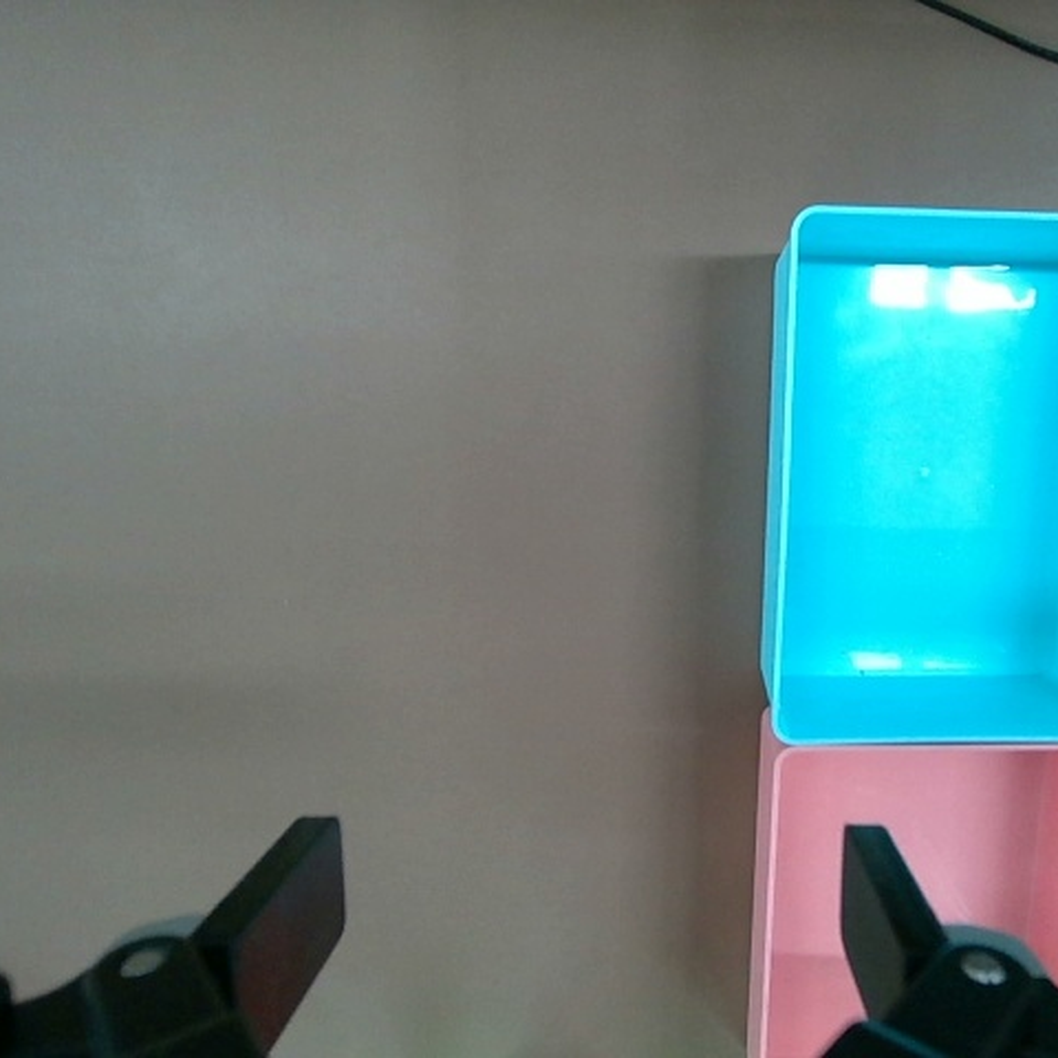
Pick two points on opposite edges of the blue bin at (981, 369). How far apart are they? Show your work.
Actual span ≈ 32.2 cm
Opposite edges: (970, 739), (989, 212)
Span in the image = √((989 − 970)² + (739 − 212)²) = 527 px
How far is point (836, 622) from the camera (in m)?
0.625
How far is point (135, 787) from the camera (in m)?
0.622
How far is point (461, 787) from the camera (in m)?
0.633
